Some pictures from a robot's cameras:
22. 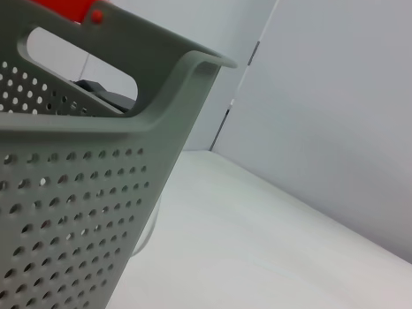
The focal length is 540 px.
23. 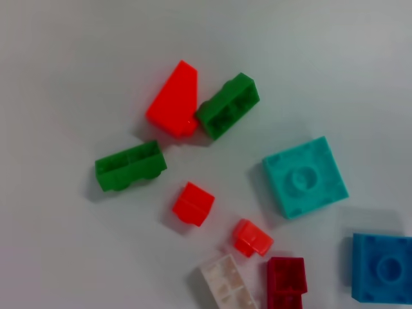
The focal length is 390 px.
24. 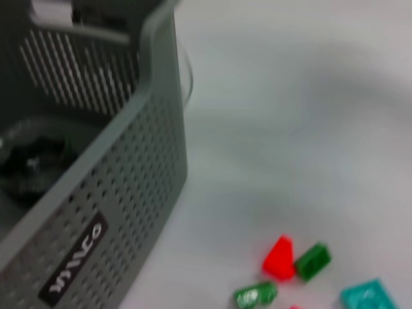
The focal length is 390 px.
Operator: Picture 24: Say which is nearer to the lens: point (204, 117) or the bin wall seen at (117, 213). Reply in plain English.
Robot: Of point (204, 117) and the bin wall seen at (117, 213), nearest the camera position is the bin wall seen at (117, 213).
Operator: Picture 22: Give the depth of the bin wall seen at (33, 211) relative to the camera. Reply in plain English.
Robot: The estimated depth of the bin wall seen at (33, 211) from the camera is 8.1 inches.
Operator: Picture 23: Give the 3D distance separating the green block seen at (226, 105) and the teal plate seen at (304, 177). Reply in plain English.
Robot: distance from the green block seen at (226, 105) to the teal plate seen at (304, 177) is roughly 2.0 inches
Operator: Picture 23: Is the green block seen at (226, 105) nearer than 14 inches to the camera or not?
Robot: yes
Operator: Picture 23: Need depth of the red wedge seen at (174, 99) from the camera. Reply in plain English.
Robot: The red wedge seen at (174, 99) sits 7.2 inches from the camera.
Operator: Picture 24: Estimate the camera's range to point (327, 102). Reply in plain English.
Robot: From where the picture was taken, point (327, 102) is about 18.3 inches away.
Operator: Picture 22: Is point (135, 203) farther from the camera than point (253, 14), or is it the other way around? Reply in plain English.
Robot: As for point (135, 203) and point (253, 14), the farther away is point (253, 14).
